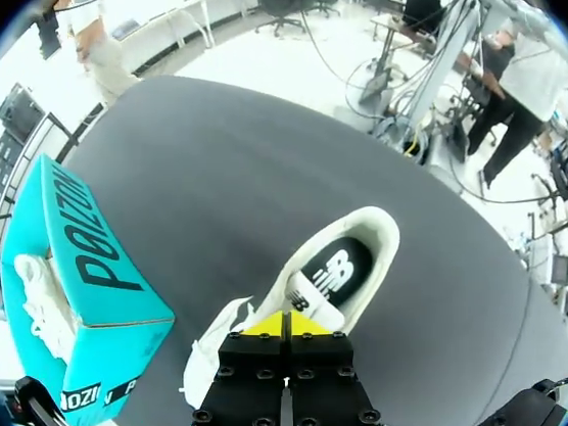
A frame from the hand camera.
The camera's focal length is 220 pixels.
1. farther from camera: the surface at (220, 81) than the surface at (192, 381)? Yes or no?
yes
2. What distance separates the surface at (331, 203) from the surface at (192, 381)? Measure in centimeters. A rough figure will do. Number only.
28
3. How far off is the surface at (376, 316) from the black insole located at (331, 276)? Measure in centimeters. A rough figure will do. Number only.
9
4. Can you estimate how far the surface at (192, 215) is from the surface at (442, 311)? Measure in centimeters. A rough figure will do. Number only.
39
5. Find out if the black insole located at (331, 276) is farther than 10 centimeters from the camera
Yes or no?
yes
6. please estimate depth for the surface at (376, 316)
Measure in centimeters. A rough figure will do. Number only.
23
